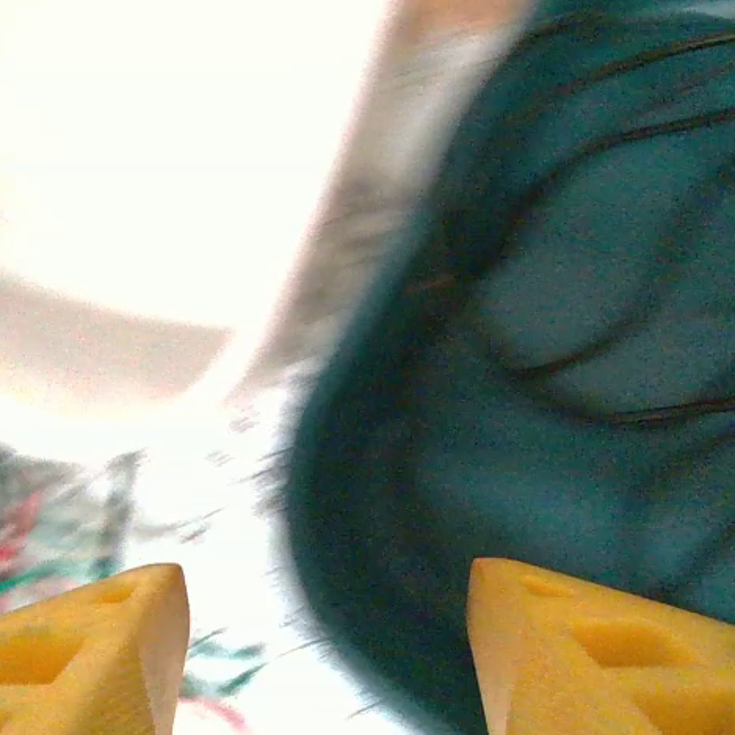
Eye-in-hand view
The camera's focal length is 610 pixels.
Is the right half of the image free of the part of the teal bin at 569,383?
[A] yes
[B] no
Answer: [B] no
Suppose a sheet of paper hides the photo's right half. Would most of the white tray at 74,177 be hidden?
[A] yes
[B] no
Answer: [B] no
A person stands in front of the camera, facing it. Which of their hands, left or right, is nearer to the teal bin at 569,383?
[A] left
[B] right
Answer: [A] left
